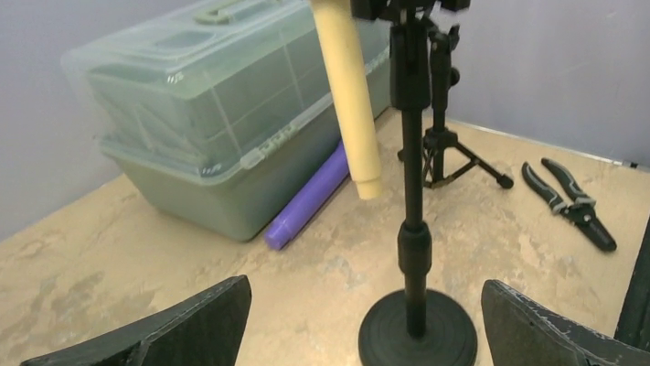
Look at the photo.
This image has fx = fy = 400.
- Would the handle @ (537, 183) survive a crop that discards the left half of the image?
- Yes
- To back off from the handle @ (537, 183), should the gripper head left or right in the camera's view?
- Left
